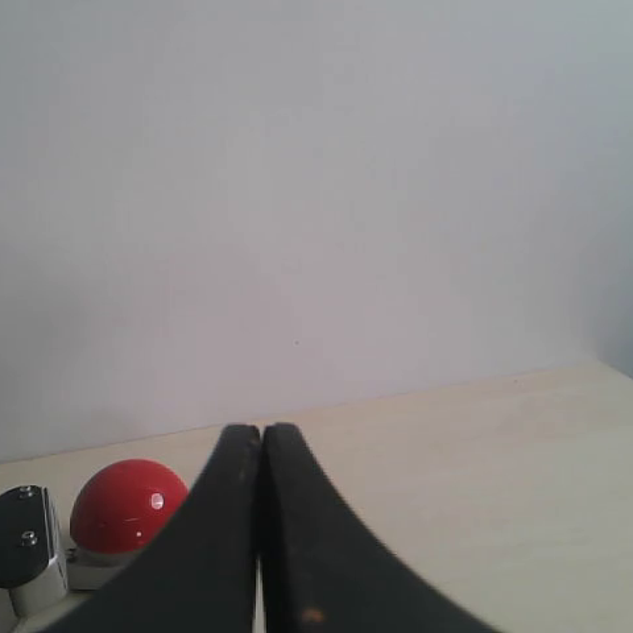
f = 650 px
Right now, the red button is thirty-eight centimetres from the gripper tips.
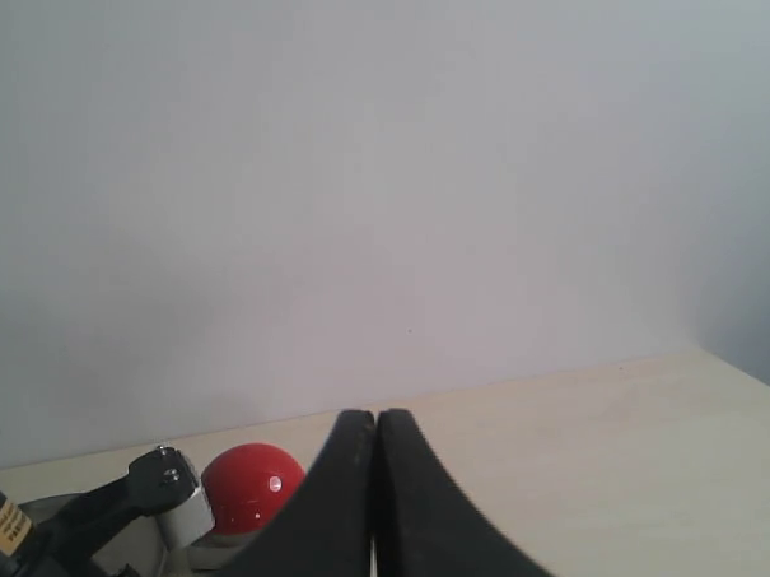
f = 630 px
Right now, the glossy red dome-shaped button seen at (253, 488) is thirty-eight centimetres from the gripper tips.
